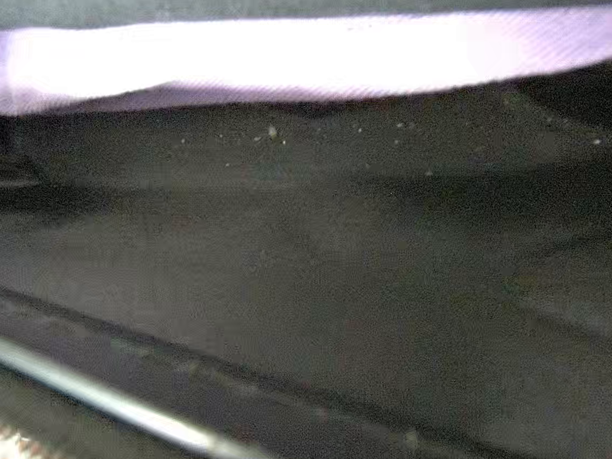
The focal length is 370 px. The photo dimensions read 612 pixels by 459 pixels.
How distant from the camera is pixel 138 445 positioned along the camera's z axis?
6.9cm

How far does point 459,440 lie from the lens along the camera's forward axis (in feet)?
0.23

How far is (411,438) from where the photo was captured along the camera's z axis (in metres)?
0.07

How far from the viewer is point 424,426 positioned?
0.07 m

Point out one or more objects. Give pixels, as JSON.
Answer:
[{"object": "purple cloth", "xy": [241, 55]}]
